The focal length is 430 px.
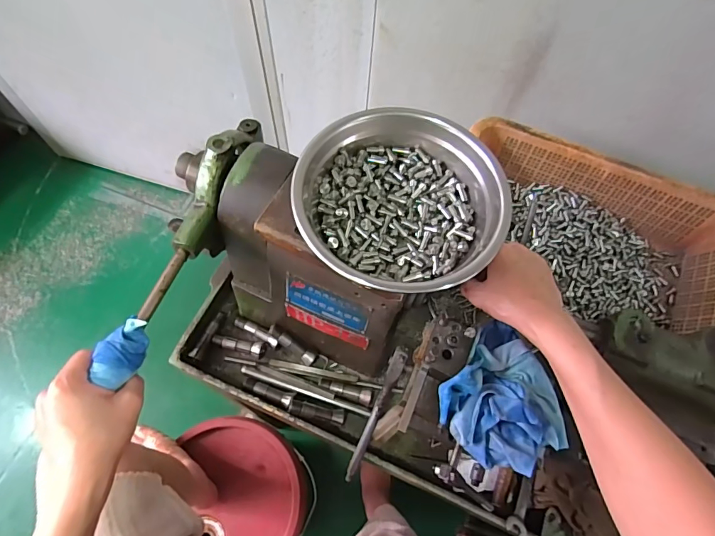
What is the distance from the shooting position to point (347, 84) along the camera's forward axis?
2.762 feet

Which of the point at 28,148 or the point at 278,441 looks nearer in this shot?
the point at 278,441

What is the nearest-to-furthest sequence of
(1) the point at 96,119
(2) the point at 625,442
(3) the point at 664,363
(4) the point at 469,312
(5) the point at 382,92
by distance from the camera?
(2) the point at 625,442
(3) the point at 664,363
(4) the point at 469,312
(5) the point at 382,92
(1) the point at 96,119

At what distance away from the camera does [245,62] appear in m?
0.907

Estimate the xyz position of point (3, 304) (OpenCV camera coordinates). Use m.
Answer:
(-1.132, 0.117, 1.360)

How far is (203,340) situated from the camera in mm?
615

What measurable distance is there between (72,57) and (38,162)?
0.709m

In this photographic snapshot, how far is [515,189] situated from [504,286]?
369mm

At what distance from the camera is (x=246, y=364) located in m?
0.611

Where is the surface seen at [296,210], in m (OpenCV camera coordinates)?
(-0.047, -0.044, 0.328)

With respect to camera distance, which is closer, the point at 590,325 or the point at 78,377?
the point at 78,377

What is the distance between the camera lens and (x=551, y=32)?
60.4 cm

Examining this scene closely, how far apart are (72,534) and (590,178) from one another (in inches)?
28.69

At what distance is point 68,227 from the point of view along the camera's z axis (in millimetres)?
1479

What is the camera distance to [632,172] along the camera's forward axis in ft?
2.016

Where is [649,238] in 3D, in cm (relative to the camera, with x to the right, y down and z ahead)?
(46.3, -4.7, 67.2)

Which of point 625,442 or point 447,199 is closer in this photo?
point 625,442

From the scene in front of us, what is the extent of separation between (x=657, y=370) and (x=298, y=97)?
81.9cm

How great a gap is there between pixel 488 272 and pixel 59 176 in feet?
5.701

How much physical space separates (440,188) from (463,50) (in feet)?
1.420

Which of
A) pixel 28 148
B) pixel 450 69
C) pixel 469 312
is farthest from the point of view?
pixel 28 148

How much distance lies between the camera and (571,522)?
0.504 metres

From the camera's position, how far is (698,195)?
0.604 metres
